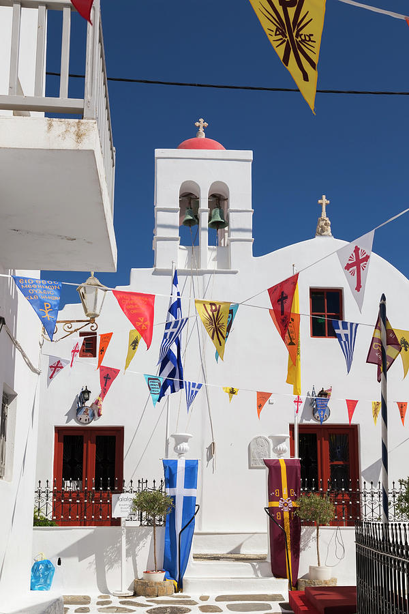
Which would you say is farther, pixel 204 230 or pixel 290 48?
pixel 204 230

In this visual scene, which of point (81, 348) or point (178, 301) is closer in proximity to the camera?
point (178, 301)

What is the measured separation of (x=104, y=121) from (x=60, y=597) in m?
4.71

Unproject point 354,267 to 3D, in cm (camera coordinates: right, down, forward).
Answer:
(191, -51, 874)

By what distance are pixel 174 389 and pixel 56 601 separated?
5472 mm

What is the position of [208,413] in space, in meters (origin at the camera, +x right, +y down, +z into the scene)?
(0.09, 2.21, 14.27)

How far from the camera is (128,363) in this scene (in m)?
11.7

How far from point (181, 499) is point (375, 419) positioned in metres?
4.65

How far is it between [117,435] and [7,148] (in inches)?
433

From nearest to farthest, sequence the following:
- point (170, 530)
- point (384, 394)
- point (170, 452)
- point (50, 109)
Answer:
point (50, 109)
point (384, 394)
point (170, 530)
point (170, 452)

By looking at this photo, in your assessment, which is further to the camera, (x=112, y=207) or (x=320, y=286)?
(x=320, y=286)

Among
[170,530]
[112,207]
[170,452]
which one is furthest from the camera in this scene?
[170,452]

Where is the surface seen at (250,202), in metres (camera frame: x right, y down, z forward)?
(1.00, -2.28, 15.03)

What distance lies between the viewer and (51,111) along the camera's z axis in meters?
4.22

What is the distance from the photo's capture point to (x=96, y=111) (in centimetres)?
443

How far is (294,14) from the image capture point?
172 inches

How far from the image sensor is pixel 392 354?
10.9 m

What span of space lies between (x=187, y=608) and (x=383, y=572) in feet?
17.2

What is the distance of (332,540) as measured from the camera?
1216cm

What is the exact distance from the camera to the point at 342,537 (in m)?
12.2

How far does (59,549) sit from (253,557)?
3.55 meters

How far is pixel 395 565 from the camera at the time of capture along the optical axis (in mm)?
5508

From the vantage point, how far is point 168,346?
10922 mm
